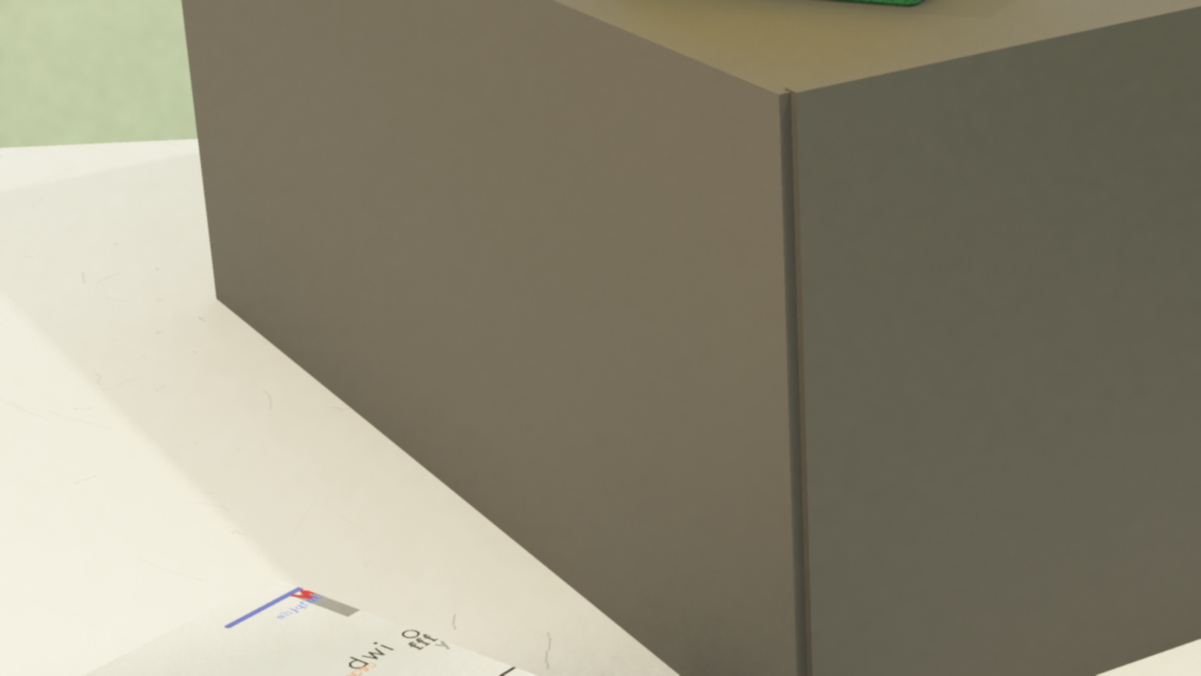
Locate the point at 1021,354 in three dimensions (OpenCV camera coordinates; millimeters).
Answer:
(115, 5, 709)

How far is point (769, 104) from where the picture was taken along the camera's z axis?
653mm

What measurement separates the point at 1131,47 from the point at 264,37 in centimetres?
38.7

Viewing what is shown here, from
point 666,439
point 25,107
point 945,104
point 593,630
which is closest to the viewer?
point 945,104

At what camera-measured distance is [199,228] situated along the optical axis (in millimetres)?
1183

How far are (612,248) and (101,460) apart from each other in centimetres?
27.8

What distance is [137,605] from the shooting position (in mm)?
836

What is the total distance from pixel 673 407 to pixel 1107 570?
0.443 feet

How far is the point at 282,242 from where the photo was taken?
100.5cm

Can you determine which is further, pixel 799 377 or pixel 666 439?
pixel 666 439

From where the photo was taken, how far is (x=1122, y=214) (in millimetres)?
711

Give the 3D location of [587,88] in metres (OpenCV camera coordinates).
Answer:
(-0.004, -0.071, 0.741)

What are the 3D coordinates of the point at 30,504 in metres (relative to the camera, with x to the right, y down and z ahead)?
(-0.201, 0.059, 0.913)

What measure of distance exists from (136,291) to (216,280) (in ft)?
0.139

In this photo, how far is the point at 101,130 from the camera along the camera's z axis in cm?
286.4

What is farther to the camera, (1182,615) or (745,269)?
(1182,615)

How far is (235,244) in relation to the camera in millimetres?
1057

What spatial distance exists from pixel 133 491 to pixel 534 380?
18.0 centimetres

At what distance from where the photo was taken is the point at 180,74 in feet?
9.453

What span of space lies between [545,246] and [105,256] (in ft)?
1.365

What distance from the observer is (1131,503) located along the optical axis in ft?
2.448

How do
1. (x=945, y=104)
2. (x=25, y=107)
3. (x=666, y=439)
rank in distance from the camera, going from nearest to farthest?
(x=945, y=104) → (x=666, y=439) → (x=25, y=107)
